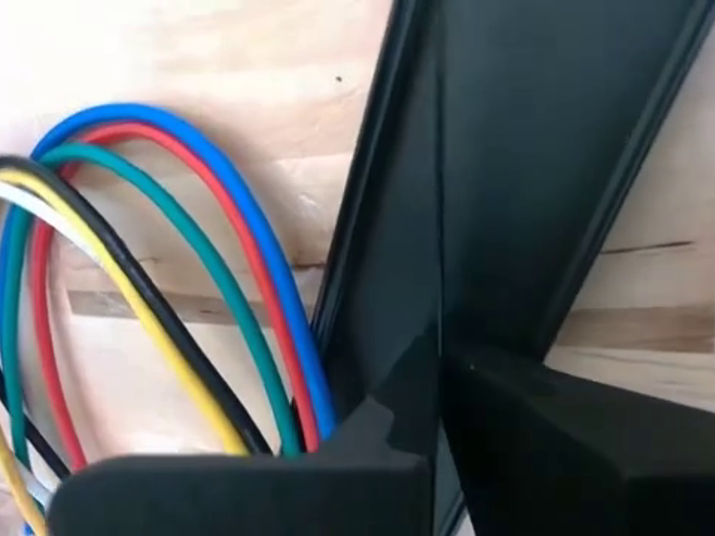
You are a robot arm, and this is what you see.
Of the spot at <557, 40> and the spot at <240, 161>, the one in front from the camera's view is the spot at <557, 40>.
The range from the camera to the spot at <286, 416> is 5.4 inches.
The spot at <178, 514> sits 1.4 inches from the camera.
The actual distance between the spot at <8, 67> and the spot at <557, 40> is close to 6.7 inches.
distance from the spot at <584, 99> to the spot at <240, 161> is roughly 3.4 inches
